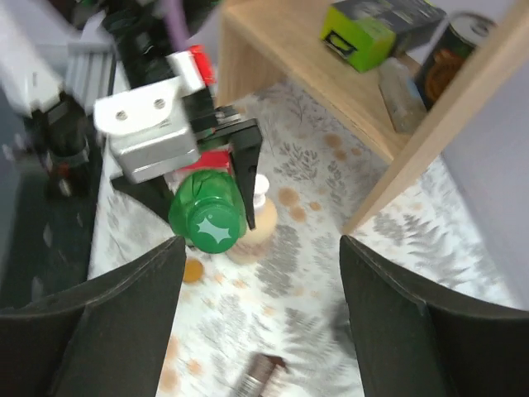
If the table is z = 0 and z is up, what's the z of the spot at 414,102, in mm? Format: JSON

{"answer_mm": 252}

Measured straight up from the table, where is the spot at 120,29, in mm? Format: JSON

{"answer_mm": 367}

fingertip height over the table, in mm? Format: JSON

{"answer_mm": 377}

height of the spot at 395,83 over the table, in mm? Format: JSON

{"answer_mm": 245}

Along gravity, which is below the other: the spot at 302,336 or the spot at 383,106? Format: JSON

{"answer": "spot at 302,336"}

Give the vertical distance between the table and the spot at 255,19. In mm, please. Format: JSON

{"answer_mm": 215}

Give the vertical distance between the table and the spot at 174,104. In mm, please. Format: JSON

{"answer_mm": 391}

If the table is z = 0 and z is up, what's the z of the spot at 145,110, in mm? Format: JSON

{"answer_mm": 390}

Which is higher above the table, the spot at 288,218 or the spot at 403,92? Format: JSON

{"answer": "spot at 403,92"}

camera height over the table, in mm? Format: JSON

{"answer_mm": 515}

